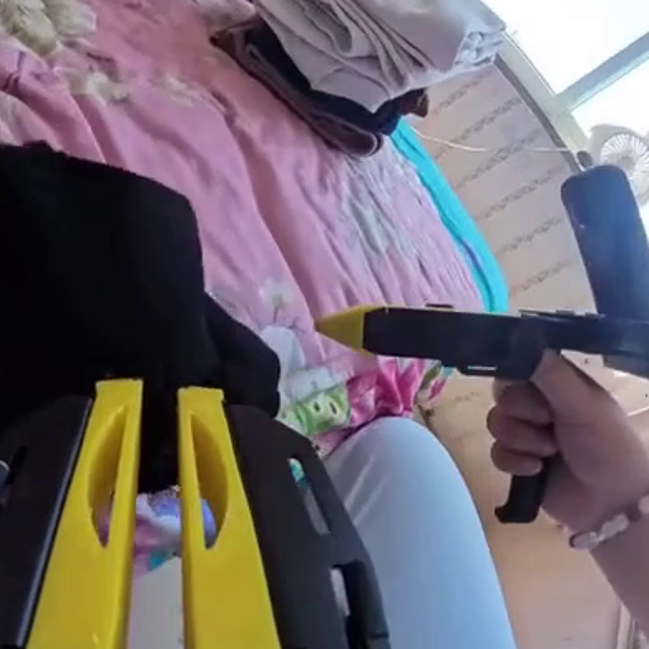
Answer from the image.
For my depth test, please say which of the spot at pixel (x=301, y=336) and the spot at pixel (x=254, y=644) is the farther object.
(A) the spot at pixel (x=301, y=336)
(B) the spot at pixel (x=254, y=644)
Answer: A
For my depth test, please say which of the spot at pixel (x=425, y=70) and the spot at pixel (x=453, y=412) is the farther object.
(A) the spot at pixel (x=453, y=412)
(B) the spot at pixel (x=425, y=70)
Answer: A
For my depth test, please say which of the spot at pixel (x=334, y=457) and the spot at pixel (x=538, y=631) is the farther object.
(A) the spot at pixel (x=538, y=631)
(B) the spot at pixel (x=334, y=457)
Answer: A
